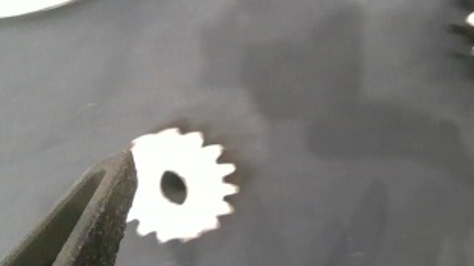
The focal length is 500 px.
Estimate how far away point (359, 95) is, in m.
0.189
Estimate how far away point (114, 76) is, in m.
0.190
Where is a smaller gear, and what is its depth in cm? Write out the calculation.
Location: (180, 204)
Edge pixels: (181, 240), (186, 133)
Span in the image = sqrt((186 - 181)^2 + (240 - 133)^2) = 107 px
Physical span: about 4.0 cm
Distance = focal length * physical span / span in the image = 500 * 4.0 / 107 = 18.7 cm
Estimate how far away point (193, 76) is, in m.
0.189
